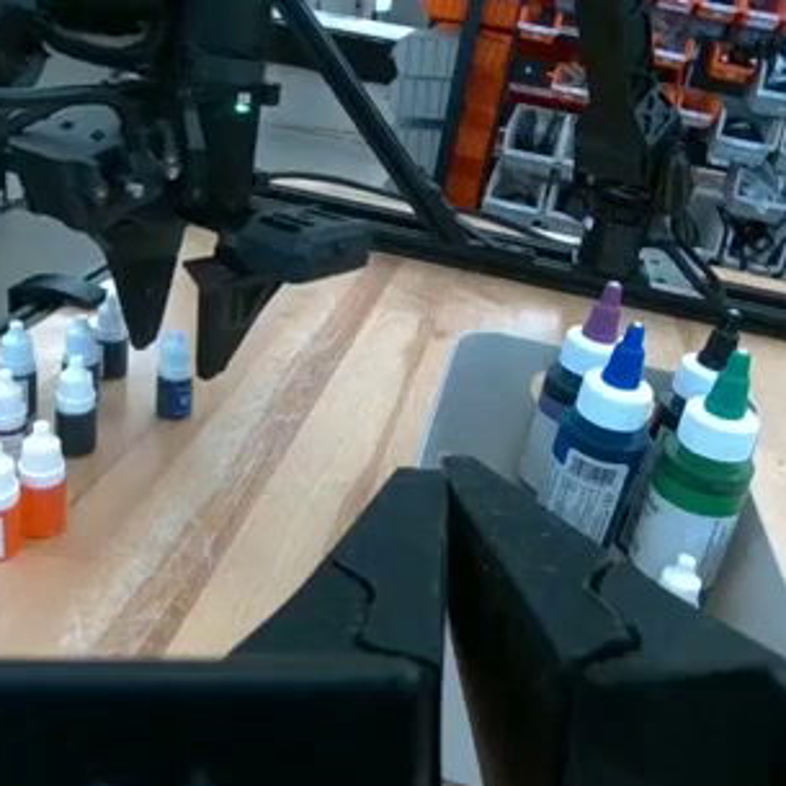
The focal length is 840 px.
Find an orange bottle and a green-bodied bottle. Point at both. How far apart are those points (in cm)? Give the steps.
Orange bottle: at (42, 493), depth ≈ 33.1 cm
Green-bodied bottle: at (702, 470), depth ≈ 31.0 cm
Offset across the image ≈ 25.4 cm
Depth offset = 33.1 - 31.0 = 2.1 cm
Distance = √(offset across the image² + depth offset²) = √(25.4² + 2.1²) = 25.5 cm
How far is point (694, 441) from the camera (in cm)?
30.9
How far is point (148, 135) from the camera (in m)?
0.331
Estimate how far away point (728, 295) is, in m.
0.723
